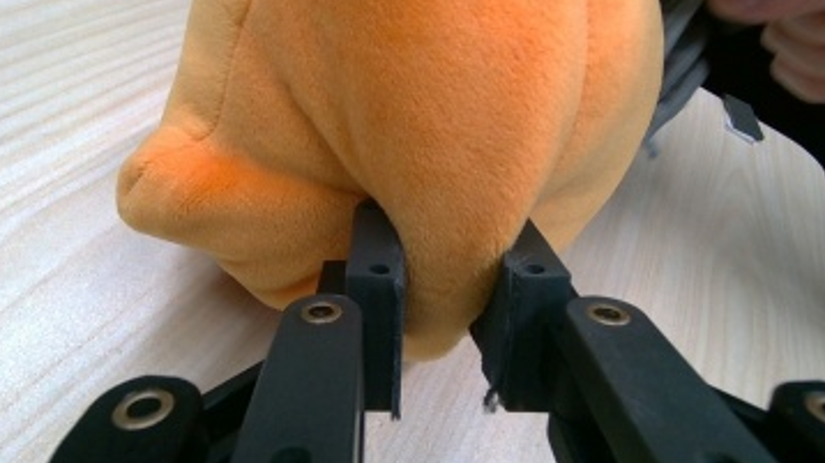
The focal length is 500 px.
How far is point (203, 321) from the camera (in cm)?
13.4
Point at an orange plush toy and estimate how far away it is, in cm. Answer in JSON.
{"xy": [420, 72], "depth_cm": 7.5}
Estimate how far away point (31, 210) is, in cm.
13.8
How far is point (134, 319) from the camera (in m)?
0.128
